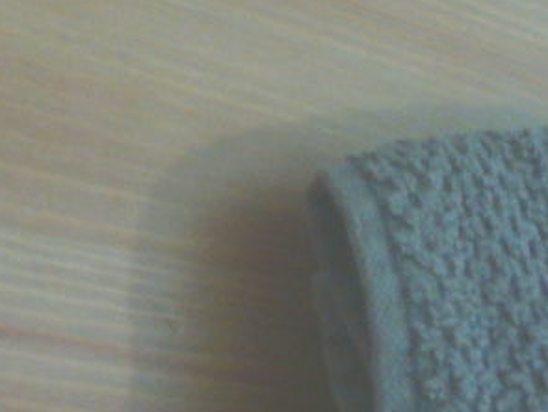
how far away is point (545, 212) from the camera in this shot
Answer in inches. Point (545, 212) sits about 7.3 in away.
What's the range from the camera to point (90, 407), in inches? I'd say 6.5 in.
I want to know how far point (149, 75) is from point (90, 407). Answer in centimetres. Just about 5.4 cm.
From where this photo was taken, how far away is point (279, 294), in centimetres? It's about 18.8 cm away.
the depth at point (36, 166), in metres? 0.167 m.
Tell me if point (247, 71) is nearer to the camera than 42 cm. yes
